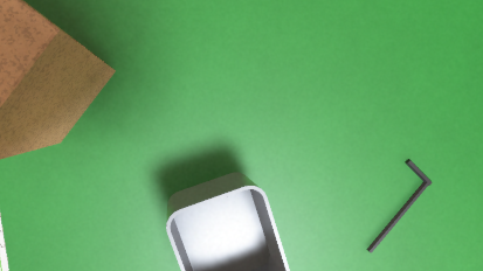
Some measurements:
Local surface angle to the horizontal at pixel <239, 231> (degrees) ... 0 deg
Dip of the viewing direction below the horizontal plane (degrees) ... 79 deg
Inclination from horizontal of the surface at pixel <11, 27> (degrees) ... 0 deg
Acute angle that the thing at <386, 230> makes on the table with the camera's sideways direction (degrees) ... 49 deg
